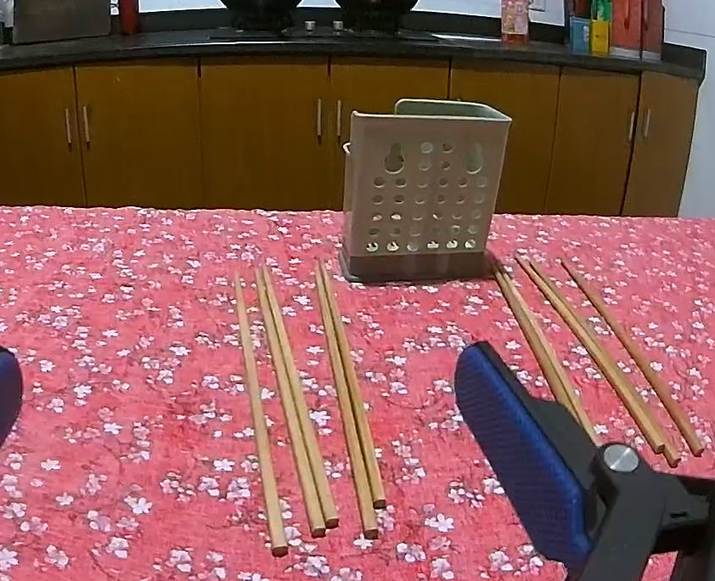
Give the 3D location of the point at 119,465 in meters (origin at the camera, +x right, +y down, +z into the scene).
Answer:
(-0.120, 0.098, 0.246)

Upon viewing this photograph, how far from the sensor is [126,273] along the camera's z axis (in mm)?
423

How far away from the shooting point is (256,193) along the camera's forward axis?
61.80 inches

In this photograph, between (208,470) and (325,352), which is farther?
(325,352)

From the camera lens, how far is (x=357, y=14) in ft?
5.229

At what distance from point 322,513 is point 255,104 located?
138.5 centimetres

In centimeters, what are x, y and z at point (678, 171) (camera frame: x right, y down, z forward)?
(137.6, -41.7, 185.6)

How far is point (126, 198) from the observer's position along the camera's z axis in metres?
1.492

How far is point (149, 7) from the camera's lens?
5.494 ft

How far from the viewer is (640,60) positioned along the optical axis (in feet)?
5.376

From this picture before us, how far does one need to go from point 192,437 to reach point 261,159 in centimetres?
134.4

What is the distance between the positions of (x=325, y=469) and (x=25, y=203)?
1.607 m

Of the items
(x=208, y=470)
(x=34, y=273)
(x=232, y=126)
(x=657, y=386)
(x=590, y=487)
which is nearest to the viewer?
(x=590, y=487)

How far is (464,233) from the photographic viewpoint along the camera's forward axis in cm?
45.0

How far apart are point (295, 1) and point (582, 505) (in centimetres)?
176.1

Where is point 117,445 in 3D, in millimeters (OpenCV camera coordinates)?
(-126, 90, 258)

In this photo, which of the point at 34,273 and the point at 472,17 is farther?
the point at 472,17

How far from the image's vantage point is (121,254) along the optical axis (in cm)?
45.0

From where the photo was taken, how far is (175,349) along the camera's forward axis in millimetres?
340

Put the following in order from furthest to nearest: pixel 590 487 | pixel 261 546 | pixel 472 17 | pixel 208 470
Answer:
pixel 472 17, pixel 208 470, pixel 261 546, pixel 590 487

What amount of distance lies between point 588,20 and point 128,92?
6.048 ft

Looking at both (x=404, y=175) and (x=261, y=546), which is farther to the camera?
(x=404, y=175)

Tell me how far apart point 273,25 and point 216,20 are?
1.257 feet
